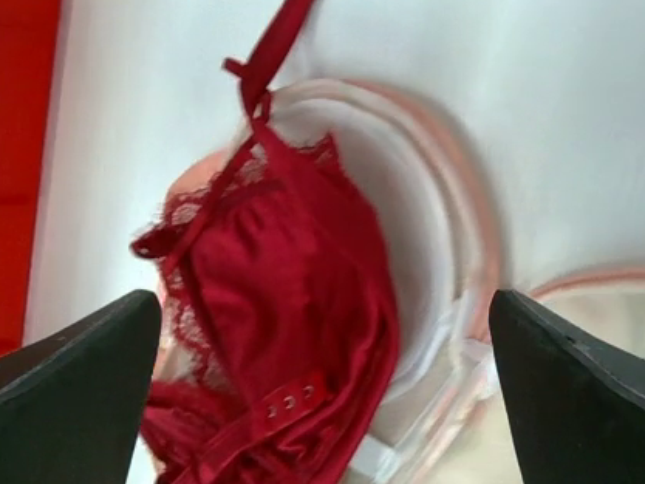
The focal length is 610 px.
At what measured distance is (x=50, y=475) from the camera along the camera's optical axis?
0.095 metres

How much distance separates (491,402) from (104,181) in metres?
0.338

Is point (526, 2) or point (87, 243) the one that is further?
point (87, 243)

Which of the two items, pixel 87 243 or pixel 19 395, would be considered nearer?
pixel 19 395

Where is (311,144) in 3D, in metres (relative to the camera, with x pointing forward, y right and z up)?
(0.285, -0.005, 0.046)

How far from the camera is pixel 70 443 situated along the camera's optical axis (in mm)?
101

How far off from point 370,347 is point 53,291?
1.241 ft

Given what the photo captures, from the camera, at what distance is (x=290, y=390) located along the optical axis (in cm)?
29.0

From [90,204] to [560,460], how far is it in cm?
45.2

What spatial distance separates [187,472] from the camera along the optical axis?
34.0 cm

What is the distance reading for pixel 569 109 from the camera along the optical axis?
0.792ft

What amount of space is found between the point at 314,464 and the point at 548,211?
6.15 inches

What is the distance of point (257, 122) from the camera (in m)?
0.289

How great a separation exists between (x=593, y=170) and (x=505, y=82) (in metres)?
0.054

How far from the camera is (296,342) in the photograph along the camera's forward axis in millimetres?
309

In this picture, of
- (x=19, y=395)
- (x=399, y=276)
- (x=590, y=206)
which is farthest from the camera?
(x=399, y=276)

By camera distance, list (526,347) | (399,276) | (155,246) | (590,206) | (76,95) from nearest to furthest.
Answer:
(526,347)
(590,206)
(399,276)
(155,246)
(76,95)

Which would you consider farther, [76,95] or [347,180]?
[76,95]

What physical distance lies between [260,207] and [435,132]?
0.327 ft

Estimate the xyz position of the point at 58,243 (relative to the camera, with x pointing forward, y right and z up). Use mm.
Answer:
(529, -229, -1)

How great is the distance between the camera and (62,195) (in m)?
0.518

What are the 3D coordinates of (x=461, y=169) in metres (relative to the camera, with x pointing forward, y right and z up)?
(0.263, 0.061, 0.032)

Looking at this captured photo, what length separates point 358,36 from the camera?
305 mm
